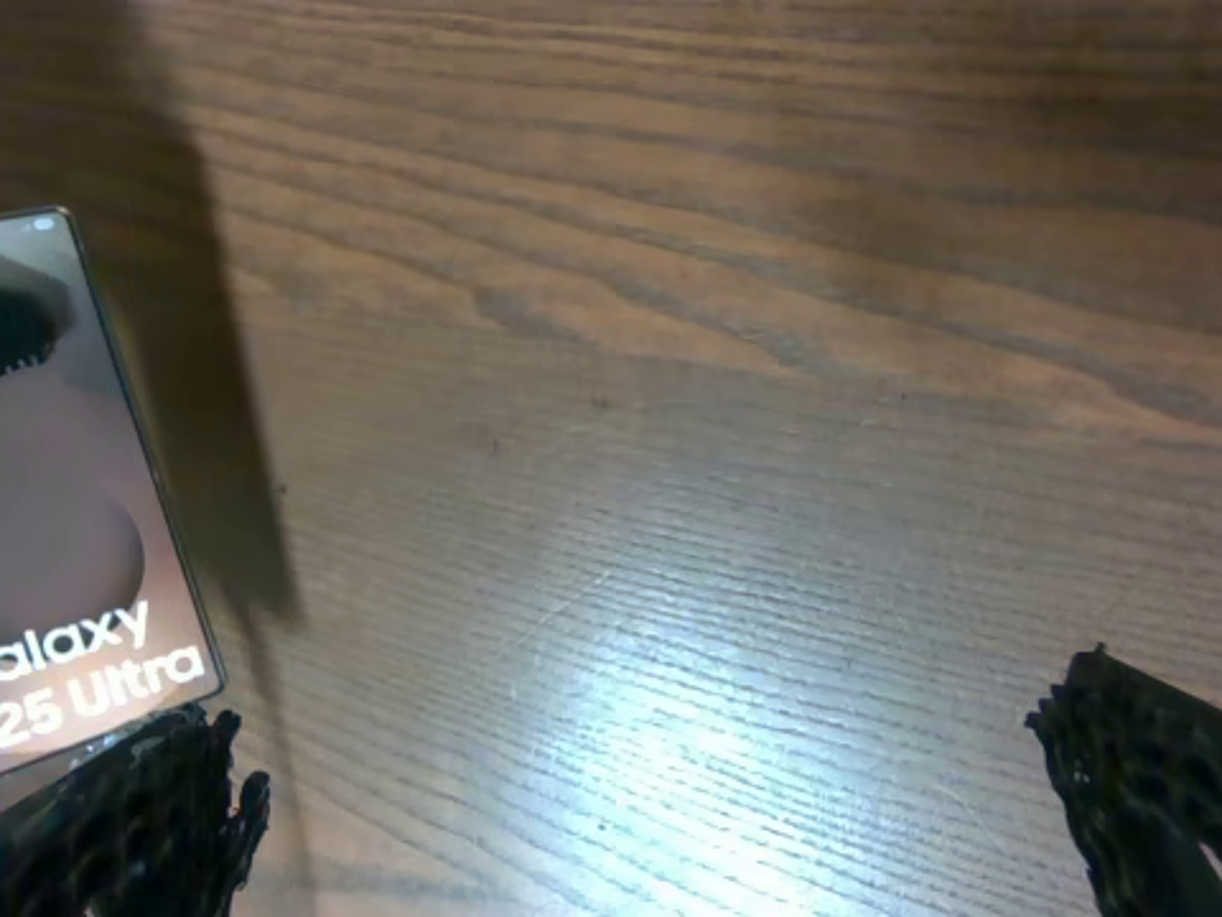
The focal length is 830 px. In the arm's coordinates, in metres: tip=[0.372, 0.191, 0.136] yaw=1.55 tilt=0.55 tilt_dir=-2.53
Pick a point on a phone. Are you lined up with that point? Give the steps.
Phone: at (1, 485)
Going straight down, the gripper lands at: (789, 583)
Offset right in the image ≈ -0.225 m
Offset up in the image ≈ 0.026 m
Image right, in the arm's axes = (cos(yaw), sin(yaw)) = (cos(1.55), sin(1.55)) = (0.021, 1.000)
Image up, in the arm's axes = (-sin(yaw), cos(yaw)) = (-1.000, 0.021)
Move = offset right × image right + offset up × image up = -0.225 × (0.021, 1.000) + 0.026 × (-1.000, 0.021) = (-0.031, -0.224) m
New position = tip + move = (0.372, 0.191) + (-0.031, -0.224) = (0.341, -0.033) m
Distance to move = √((-0.031)² + (-0.224)²) = 0.226 m
Lined up (within 0.02 m)? 0.226 ≥ 0.02, so no
